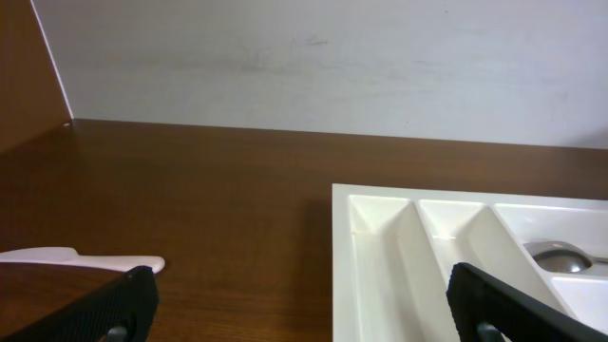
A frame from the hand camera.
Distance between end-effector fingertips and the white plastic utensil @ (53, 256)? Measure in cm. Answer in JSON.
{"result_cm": 35.1}
